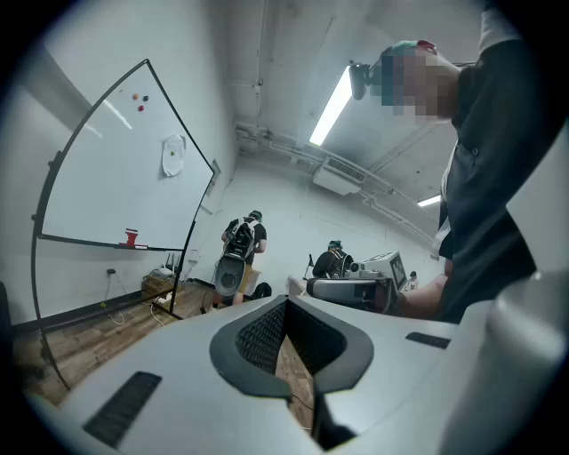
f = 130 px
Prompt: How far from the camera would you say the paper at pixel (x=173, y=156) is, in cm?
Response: 71.5 cm

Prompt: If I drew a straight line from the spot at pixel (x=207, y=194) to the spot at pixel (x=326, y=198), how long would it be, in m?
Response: 2.616 m

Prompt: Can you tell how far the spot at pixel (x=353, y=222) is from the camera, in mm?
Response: 3221 mm

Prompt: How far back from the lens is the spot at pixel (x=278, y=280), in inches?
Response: 105.0 in

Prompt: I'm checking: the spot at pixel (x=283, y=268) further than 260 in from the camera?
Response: no

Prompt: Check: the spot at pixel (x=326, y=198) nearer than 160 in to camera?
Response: yes

